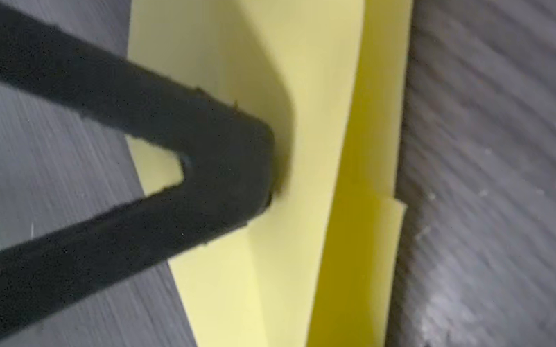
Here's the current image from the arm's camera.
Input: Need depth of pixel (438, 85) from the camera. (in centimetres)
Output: 7.7 centimetres.
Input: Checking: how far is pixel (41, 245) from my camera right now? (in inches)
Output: 2.8 inches.
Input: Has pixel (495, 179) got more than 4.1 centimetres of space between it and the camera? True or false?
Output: True.
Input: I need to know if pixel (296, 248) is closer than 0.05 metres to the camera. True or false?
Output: False.
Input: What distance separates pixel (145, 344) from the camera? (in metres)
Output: 0.145 metres.
